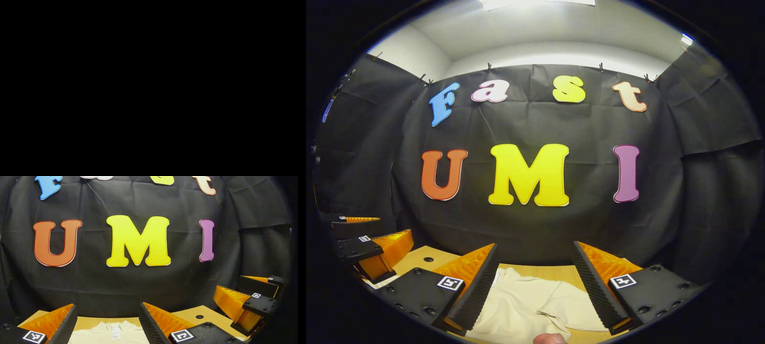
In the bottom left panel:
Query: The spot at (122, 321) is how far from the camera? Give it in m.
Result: 0.587
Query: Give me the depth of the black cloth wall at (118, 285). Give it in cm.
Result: 62.8
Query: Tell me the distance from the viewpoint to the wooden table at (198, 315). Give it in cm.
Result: 65.5
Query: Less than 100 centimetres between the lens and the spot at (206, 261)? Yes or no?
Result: Yes
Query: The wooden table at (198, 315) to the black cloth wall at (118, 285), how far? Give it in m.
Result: 0.521
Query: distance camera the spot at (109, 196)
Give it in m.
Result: 0.596
